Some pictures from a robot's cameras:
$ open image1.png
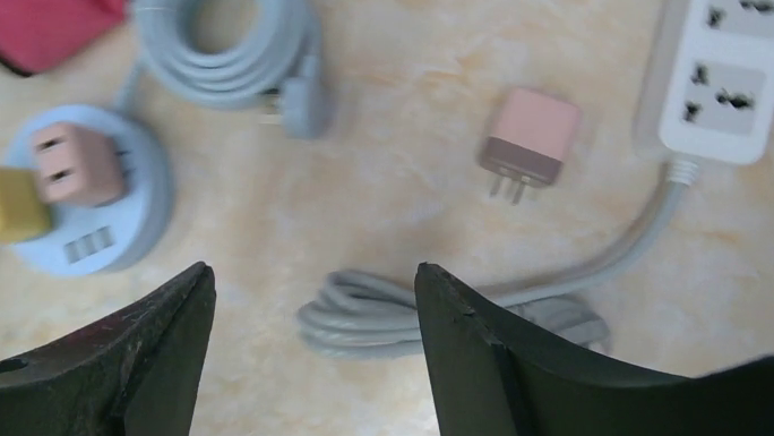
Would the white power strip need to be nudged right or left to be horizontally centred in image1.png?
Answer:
left
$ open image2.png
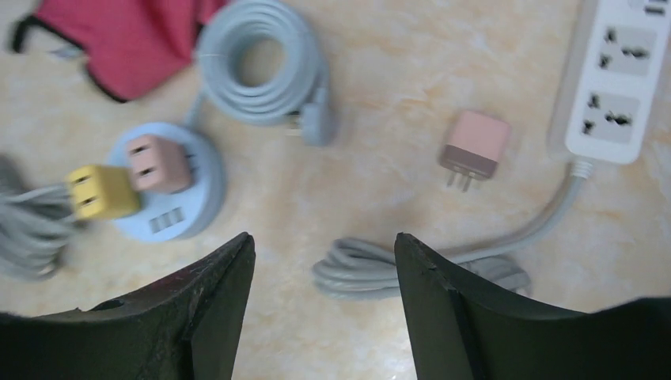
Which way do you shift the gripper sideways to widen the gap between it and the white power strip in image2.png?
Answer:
left
